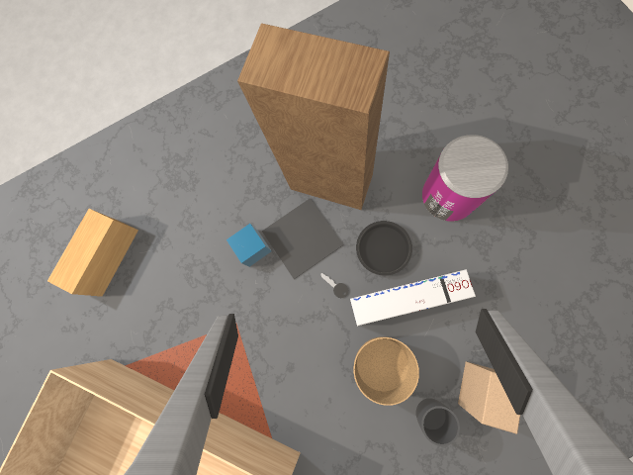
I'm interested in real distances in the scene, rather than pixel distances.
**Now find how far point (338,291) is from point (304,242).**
About 8.2 centimeters

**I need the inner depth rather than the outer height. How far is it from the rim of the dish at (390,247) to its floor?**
About 1.1 centimeters

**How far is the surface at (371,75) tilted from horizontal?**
About 0°

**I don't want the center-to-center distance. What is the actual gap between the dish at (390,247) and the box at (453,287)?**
About 1.8 centimeters

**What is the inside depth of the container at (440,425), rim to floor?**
About 4.7 centimeters

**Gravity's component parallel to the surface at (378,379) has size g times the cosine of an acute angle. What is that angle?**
About 90°

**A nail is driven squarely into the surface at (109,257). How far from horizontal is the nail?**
About 0°

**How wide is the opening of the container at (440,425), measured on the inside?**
About 3.7 centimeters

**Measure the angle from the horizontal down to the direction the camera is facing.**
About 77°

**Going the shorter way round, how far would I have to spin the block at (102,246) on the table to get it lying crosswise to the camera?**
About 65°

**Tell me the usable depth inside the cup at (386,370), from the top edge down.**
About 5.4 centimeters

